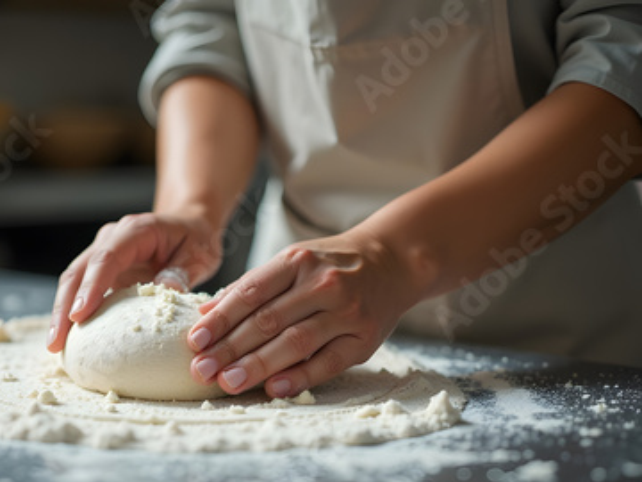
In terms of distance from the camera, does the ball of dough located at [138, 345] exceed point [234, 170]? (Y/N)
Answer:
N
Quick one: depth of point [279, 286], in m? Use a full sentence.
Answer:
The distance from the camera to point [279, 286] is 1.07m.
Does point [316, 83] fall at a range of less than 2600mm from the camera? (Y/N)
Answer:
Y
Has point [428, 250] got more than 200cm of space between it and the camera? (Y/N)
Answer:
N
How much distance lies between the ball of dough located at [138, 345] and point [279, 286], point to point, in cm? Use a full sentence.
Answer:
Going straight from the ball of dough located at [138, 345] to point [279, 286] covers 12cm.
